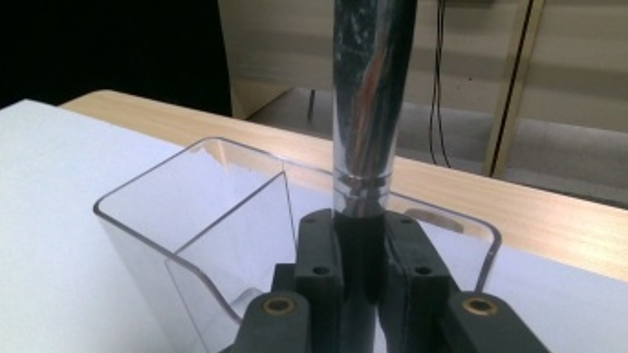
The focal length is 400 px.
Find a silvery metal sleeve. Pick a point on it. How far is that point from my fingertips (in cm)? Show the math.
Where the fingertips would meet: at (351, 241), depth: about 11.2 cm
Silvery metal sleeve: at (372, 22), depth: about 6.7 cm
Forward = object depth - fingertip depth = 6.7 - 11.2 = -4.5 cm
Right of the fingertips: about 0.0 cm
Down from the fingertips: about -3.9 cm
Straight-line distance = sqrt(forward^2 + right^2 + down^2) = sqrt((-4.5)^2 + 0.0^2 + (-3.9)^2) = 6.0 cm
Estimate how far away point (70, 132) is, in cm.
42.8
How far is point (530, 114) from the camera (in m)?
1.227
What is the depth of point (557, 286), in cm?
22.0
